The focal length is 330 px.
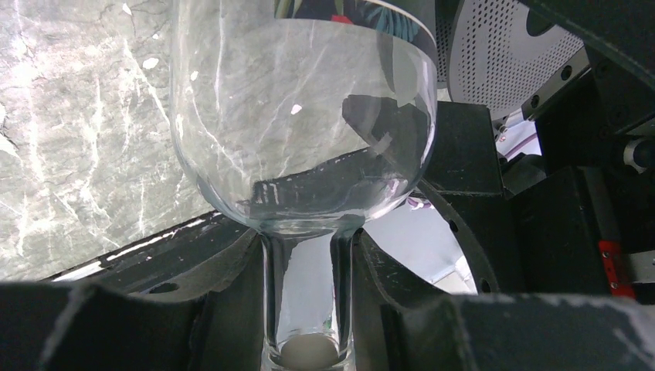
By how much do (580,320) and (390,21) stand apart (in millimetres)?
105

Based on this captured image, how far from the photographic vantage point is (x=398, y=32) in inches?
4.46

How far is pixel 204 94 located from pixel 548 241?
140 mm

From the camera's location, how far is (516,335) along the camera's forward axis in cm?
3.1

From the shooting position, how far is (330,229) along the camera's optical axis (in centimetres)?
11.5

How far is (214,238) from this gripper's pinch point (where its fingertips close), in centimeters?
18.9

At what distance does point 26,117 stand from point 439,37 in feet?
0.788

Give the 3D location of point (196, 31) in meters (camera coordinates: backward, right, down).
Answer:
(-0.106, -0.042, -0.050)

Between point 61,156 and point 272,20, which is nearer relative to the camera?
point 272,20

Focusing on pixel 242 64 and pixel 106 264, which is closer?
pixel 242 64

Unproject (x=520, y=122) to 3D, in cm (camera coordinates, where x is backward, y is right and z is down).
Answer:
(-46.8, 27.4, -9.2)

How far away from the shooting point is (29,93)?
0.553 feet

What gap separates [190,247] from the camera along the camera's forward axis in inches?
11.81

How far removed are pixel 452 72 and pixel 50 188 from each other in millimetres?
268

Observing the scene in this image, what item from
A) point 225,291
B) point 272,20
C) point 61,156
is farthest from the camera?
point 61,156

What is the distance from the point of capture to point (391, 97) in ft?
0.364

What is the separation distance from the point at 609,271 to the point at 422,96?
8.5 cm

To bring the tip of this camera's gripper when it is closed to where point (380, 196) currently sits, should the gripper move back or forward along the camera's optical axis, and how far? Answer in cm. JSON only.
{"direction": "back", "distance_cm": 3.6}

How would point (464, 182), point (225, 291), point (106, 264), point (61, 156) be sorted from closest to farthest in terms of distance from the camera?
point (225, 291)
point (464, 182)
point (61, 156)
point (106, 264)

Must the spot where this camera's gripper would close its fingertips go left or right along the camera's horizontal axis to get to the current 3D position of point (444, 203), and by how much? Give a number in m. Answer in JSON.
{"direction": "right", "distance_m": 0.062}

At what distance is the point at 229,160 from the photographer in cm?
10.8

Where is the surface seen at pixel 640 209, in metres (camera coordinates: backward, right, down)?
(-0.111, 0.105, 0.007)

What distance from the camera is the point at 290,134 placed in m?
0.105

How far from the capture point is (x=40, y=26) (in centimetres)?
15.4

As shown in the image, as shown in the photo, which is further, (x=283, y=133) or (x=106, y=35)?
(x=106, y=35)

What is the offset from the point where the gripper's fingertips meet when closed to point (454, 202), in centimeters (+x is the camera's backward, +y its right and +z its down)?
(-0.5, 6.5, -1.0)

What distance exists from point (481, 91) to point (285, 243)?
0.705 feet
